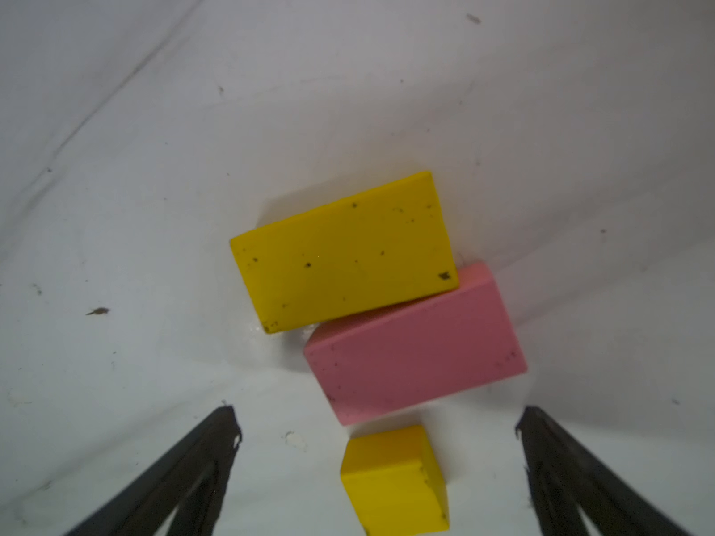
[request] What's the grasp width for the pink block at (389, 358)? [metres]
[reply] approximately 0.030 metres
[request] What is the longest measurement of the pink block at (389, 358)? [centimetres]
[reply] approximately 6.0 centimetres
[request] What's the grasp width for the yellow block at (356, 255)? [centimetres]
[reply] approximately 3.0 centimetres
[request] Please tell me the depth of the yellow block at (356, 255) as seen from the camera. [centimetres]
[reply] approximately 8.3 centimetres
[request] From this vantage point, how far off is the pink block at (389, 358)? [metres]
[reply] approximately 0.090 metres
